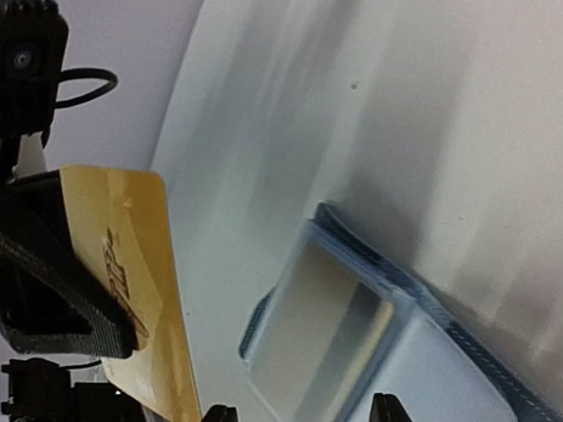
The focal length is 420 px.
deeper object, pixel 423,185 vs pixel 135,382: Pixel 423,185
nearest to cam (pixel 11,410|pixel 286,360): Pixel 286,360
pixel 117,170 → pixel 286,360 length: 13.0 cm
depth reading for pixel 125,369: 12.8 cm
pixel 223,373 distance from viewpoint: 28.4 cm
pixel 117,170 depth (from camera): 10.4 cm
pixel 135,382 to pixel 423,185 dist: 13.0 cm
